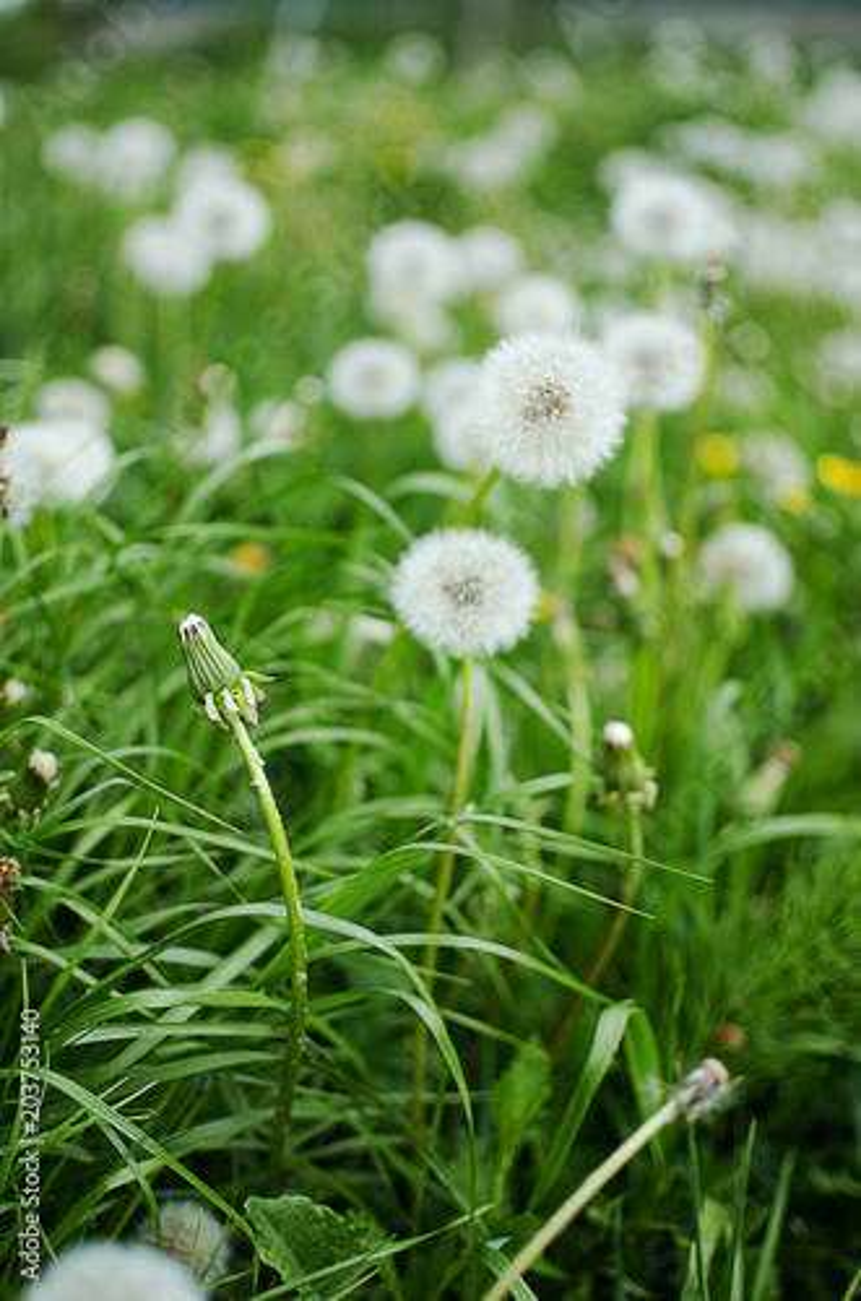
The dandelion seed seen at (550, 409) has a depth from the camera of 415 millimetres.
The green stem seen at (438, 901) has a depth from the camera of 452 millimetres.
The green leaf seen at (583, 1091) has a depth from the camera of 414 millimetres.
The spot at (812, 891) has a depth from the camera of 526 millimetres.
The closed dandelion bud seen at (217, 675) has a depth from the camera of 368 millimetres.
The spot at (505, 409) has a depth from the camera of 417 millimetres.
